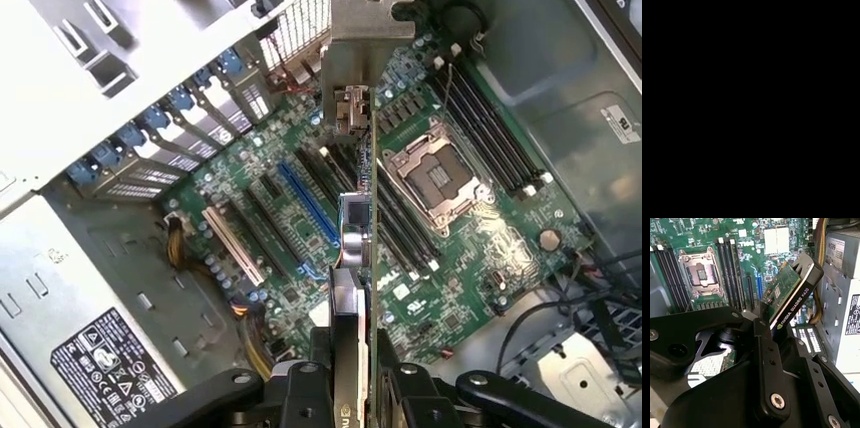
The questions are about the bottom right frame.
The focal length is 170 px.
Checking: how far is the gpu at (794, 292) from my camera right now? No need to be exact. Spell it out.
twelve centimetres
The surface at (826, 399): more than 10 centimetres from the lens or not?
no
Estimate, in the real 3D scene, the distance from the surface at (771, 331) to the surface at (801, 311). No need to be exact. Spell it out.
twenty-seven centimetres
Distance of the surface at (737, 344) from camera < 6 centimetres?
no
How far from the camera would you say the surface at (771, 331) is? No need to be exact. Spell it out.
thirteen centimetres
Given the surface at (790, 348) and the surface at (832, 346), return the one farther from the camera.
the surface at (832, 346)
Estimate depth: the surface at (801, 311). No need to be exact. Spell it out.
thirty-nine centimetres
